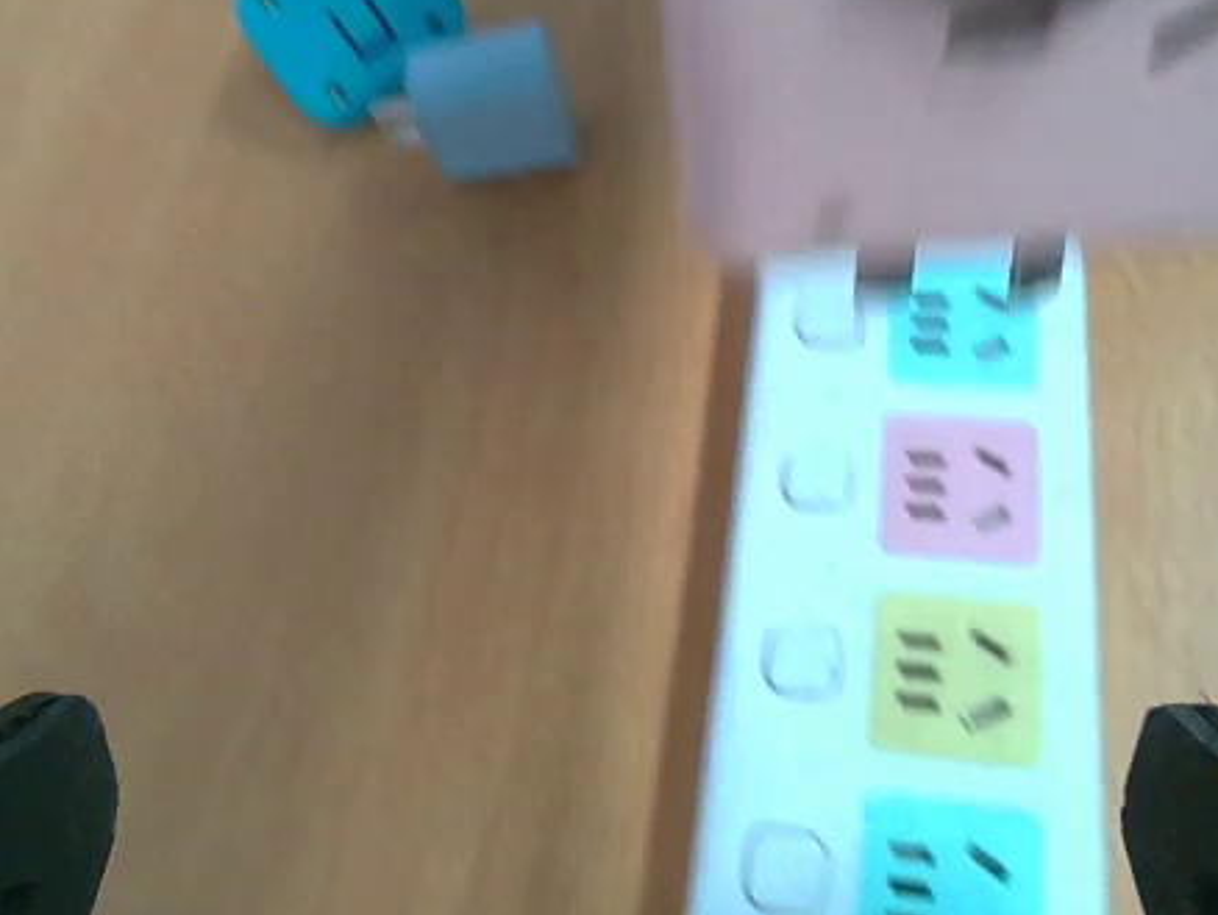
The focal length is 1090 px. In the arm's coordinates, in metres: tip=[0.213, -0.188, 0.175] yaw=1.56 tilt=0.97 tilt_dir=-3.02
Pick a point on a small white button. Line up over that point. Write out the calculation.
Small white button: pixel (782, 855)
Going straight down, the gripper lands at: (753, 876)
Offset right in the image ~ 0.006 m
Offset up in the image ~ 0.004 m
Image right, in the arm's axes = (cos(yaw), sin(yaw)) = (cos(1.56), sin(1.56)) = (0.011, 1.000)
Image up, in the arm's axes = (-sin(yaw), cos(yaw)) = (-1.000, 0.011)
Move = offset right * image right + offset up * image up = 0.006 * (0.011, 1.000) + 0.004 * (-1.000, 0.011) = (-0.004, 0.006) m
Target = tip + move = (0.213, -0.188) + (-0.004, 0.006) = (0.209, -0.182) m
Length of the move = sqrt((-0.004)**2 + 0.006**2) = 0.007 m
Lined up to begin with (within 0.02 m)? 0.007 < 0.02, so yes
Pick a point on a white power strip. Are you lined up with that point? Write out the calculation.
White power strip: pixel (902, 794)
Going straight down, the gripper lands at: (753, 876)
Offset right in the image ~ 0.031 m
Offset up in the image ~ 0.015 m
Image right, in the arm's axes = (cos(yaw), sin(yaw)) = (cos(1.56), sin(1.56)) = (0.011, 1.000)
Image up, in the arm's axes = (-sin(yaw), cos(yaw)) = (-1.000, 0.011)
Move = offset right * image right + offset up * image up = 0.031 * (0.011, 1.000) + 0.015 * (-1.000, 0.011) = (-0.015, 0.031) m
Target = tip + move = (0.213, -0.188) + (-0.015, 0.031) = (0.198, -0.157) m
Length of the move = sqrt((-0.015)**2 + 0.031**2) = 0.034 m
Lined up (within 0.02 m)? 0.034 >= 0.02, so no
